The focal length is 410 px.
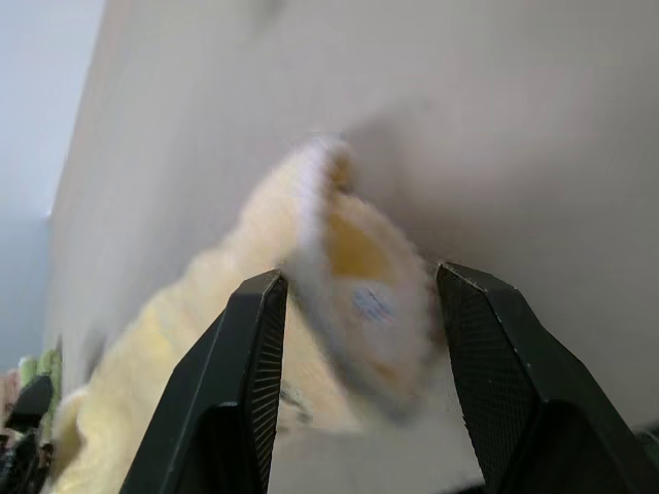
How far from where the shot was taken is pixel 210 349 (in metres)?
0.07

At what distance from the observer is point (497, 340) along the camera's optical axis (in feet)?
0.23

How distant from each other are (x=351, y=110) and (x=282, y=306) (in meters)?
0.08

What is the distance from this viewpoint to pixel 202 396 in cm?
6.2

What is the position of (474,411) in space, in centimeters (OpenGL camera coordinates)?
(2.9, -3.2, -7.8)

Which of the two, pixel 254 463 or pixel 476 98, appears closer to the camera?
pixel 254 463

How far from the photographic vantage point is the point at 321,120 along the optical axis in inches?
6.18

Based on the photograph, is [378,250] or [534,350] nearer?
[534,350]

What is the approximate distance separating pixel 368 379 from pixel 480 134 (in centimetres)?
6.8

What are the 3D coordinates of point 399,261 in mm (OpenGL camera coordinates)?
(19, -4, -105)

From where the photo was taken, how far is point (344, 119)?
0.14 meters

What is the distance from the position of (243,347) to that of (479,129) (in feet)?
0.26

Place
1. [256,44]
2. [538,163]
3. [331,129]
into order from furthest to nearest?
[256,44] > [331,129] > [538,163]

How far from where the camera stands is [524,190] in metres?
0.09

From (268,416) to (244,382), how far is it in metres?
0.01

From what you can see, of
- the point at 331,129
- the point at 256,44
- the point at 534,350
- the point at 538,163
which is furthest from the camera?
the point at 256,44

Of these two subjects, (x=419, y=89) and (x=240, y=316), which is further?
(x=419, y=89)

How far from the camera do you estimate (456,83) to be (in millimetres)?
112

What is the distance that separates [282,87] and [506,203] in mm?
130

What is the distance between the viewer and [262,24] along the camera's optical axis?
21.5 centimetres

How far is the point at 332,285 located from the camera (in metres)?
0.10

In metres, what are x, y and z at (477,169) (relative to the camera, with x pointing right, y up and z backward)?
(0.039, 0.020, -0.103)

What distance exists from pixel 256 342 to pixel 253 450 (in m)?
0.02
